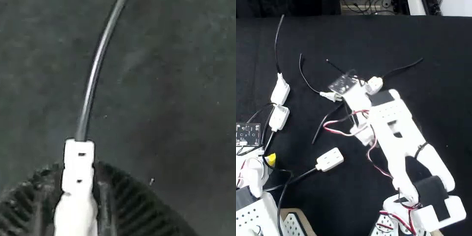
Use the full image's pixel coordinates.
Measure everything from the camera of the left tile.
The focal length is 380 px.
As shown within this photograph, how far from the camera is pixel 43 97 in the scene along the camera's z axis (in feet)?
0.52

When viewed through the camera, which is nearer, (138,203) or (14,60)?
(138,203)

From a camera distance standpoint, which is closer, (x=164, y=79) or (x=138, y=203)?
(x=138, y=203)

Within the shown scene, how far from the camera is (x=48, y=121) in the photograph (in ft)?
0.53

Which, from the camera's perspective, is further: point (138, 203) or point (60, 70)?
point (60, 70)

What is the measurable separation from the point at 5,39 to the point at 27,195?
0.223 ft

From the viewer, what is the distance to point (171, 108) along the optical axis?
16.0 centimetres

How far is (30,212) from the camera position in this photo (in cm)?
10.5

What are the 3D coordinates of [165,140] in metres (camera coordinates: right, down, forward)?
(0.020, 0.010, 0.165)

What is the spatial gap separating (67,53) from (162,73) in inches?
1.51

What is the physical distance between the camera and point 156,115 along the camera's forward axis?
0.528ft

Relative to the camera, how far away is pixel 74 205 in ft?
0.38

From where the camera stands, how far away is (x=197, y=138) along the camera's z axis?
0.17m

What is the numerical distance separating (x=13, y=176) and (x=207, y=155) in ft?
0.28

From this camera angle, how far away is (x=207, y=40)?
5.88 inches

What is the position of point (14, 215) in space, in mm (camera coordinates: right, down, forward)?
(-28, 26, 103)

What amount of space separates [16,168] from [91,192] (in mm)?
63

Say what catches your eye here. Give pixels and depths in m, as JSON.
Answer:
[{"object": "plug", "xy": [74, 222], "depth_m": 0.114}]
